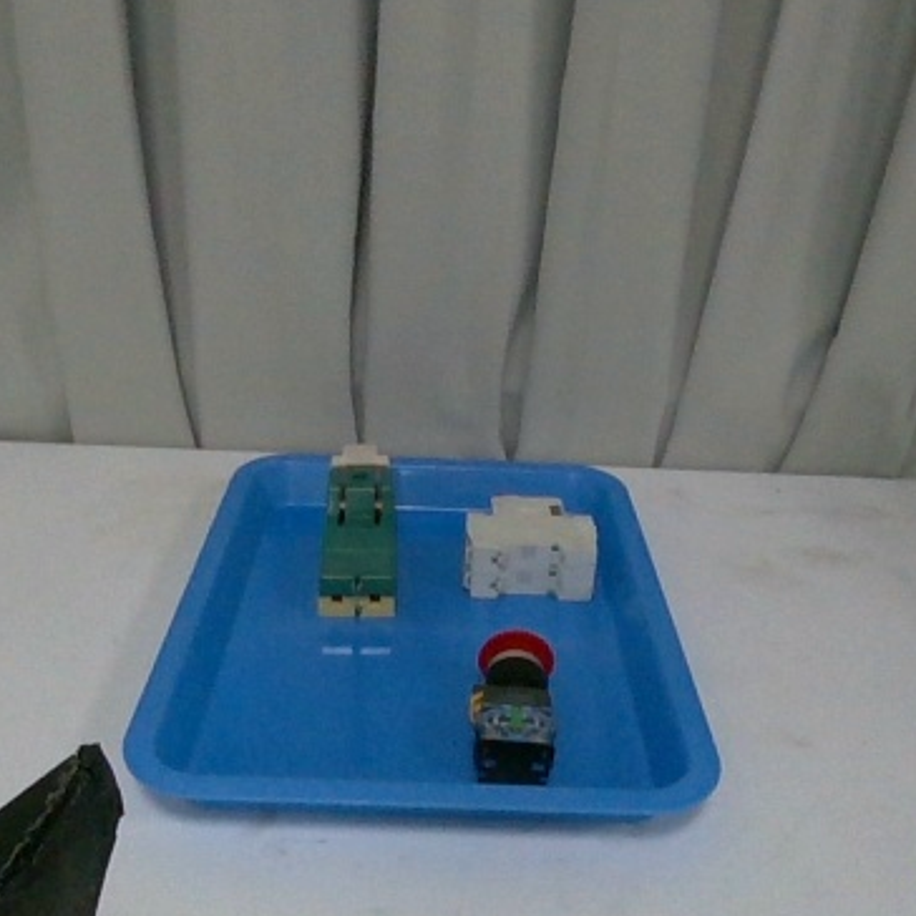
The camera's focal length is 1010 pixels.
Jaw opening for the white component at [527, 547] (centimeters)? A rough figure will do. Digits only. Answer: 8
